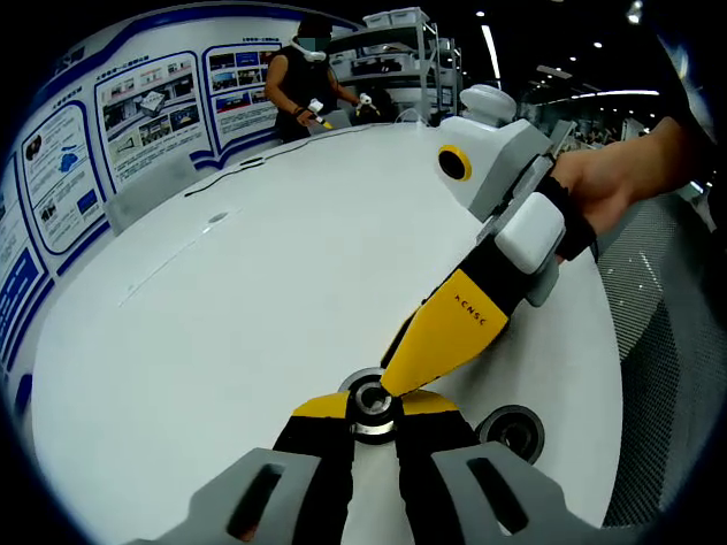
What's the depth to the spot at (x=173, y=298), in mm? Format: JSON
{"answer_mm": 228}

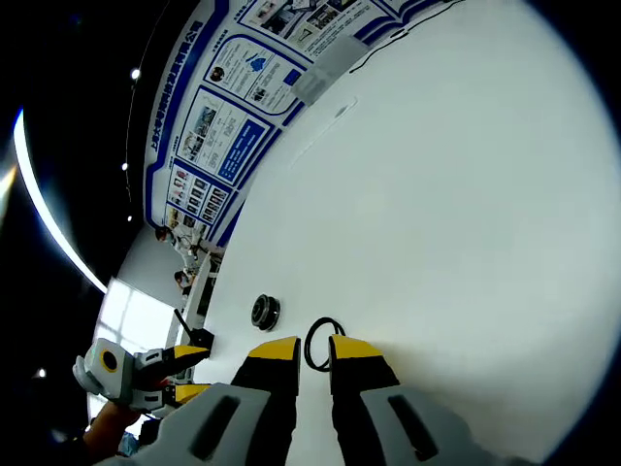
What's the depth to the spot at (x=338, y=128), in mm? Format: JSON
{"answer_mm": 358}

